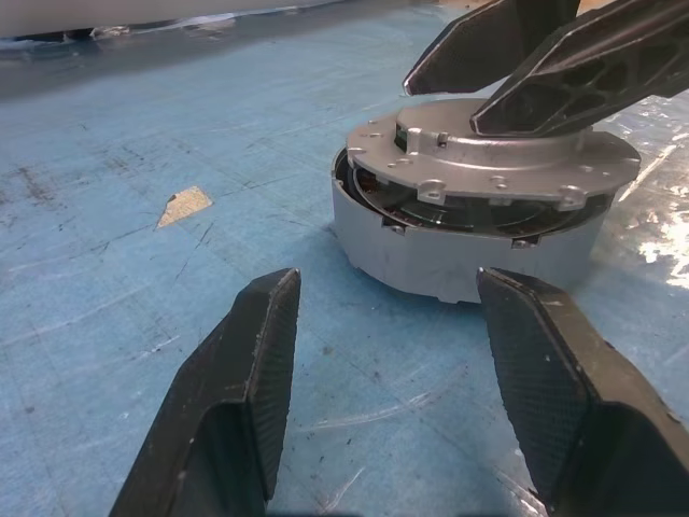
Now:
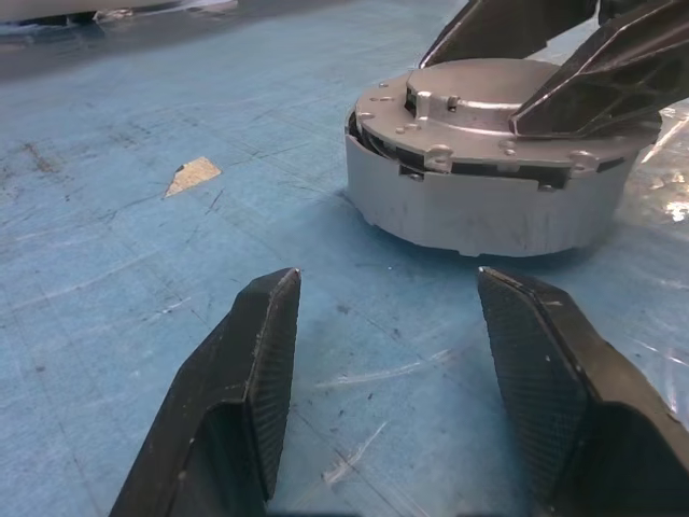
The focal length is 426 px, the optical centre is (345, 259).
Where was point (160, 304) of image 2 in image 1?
[149, 342]
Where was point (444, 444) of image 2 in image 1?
[418, 491]
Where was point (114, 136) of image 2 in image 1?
[108, 162]
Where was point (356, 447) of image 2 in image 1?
[334, 493]
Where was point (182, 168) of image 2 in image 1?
[174, 198]
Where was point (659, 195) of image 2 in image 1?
[634, 235]
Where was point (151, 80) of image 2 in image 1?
[146, 102]
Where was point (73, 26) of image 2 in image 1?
[70, 42]
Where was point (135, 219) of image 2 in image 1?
[126, 251]
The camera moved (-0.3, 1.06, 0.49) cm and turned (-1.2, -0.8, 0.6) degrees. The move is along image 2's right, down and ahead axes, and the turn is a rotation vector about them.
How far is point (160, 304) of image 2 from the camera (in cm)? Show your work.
Same point in image 1: (149, 342)
Lens distortion: small
Corrected for the turn = (149, 342) rotated by (1.2, 0.8, -0.6) degrees = (158, 334)
Disparity in y = 334 - 304 = 30 px
Pixels from centre = 334 - 259 = 75 px
Depth = (focal length * move down - pixels from centre * move ahead) / disparity = (426 * 1.06 - 75 * 0.49) / 30 = (451.56 - 36.75) / 30 = 414.81 / 30 = 13.8 cm
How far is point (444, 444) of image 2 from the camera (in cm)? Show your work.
Same point in image 1: (418, 491)
Lens distortion: small
Corrected for the turn = (418, 491) rotated by (1.2, 0.8, -0.6) degrees = (426, 479)
Disparity in y = 479 - 444 = 35 px
Pixels from centre = 479 - 259 = 220 px
Depth = (focal length * move down - pixels from centre * move ahead) / disparity = (426 * 1.06 - 220 * 0.49) / 35 = (451.56 - 107.8) / 35 = 343.76 / 35 = 9.8 cm
